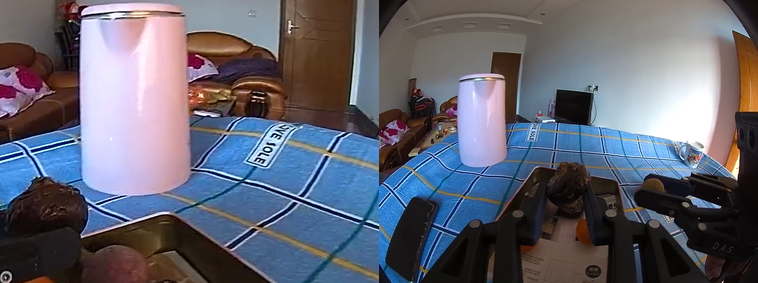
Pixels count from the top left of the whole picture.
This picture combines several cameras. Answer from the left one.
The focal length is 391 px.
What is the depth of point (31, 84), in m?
2.808
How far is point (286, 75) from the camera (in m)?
4.130
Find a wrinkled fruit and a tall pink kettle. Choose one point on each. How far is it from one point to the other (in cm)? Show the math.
Wrinkled fruit: pixel (47, 210), depth ≈ 15.3 cm
Tall pink kettle: pixel (136, 100), depth ≈ 40.6 cm
Gap across the image ≈ 10.9 cm
Depth gap = 40.6 - 15.3 = 25.3 cm
Total distance = sqrt(gap across the image^2 + depth gap^2) = sqrt(10.9^2 + 25.3^2) = 27.5 cm
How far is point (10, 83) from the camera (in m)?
2.633
